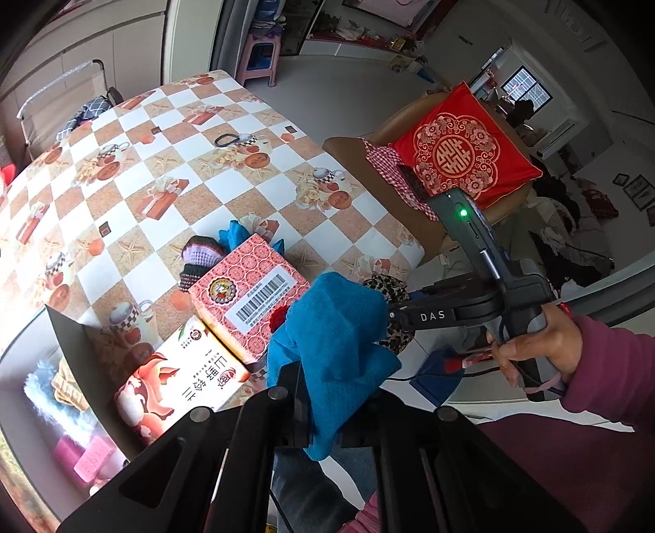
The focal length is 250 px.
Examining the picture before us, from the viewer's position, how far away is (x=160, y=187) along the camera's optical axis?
1.106ft

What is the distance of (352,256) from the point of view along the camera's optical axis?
42.1cm

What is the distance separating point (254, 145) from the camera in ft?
1.431

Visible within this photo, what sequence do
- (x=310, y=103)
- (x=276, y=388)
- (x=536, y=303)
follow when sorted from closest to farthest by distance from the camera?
(x=276, y=388), (x=536, y=303), (x=310, y=103)

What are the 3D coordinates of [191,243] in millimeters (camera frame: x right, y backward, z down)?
(-164, -286, -46)

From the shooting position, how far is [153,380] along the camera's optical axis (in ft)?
0.659

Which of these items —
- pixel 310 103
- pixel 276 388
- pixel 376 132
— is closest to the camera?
pixel 276 388

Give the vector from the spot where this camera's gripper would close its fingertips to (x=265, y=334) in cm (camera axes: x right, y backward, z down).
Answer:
(-4.2, -5.2, 0.6)

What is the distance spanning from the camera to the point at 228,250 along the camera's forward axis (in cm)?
29.7

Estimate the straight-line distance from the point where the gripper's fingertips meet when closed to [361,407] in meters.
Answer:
0.058

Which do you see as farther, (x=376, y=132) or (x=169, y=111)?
(x=376, y=132)

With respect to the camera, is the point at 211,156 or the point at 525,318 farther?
the point at 211,156

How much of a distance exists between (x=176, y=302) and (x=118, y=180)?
0.262 meters

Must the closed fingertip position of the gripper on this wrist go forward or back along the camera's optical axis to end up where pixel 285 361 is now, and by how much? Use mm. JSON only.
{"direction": "back", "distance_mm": 31}

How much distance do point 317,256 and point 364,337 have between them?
1.046ft

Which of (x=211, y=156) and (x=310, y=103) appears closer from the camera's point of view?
(x=211, y=156)

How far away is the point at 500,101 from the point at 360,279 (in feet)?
20.859

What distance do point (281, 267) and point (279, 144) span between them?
37.0 cm

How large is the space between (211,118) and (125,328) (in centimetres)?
44.6

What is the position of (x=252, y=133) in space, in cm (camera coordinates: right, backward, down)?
(-14.2, -44.4, -30.4)

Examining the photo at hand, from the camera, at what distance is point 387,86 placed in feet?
7.095

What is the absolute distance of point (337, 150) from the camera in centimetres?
68.2

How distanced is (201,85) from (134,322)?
0.580 m

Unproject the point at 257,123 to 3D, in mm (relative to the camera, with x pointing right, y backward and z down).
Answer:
(-139, -458, -339)

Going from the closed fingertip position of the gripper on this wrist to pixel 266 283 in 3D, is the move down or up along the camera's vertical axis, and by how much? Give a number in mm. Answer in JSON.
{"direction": "up", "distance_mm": 32}

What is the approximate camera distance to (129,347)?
0.249 m

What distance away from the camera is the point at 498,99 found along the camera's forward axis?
11.336ft
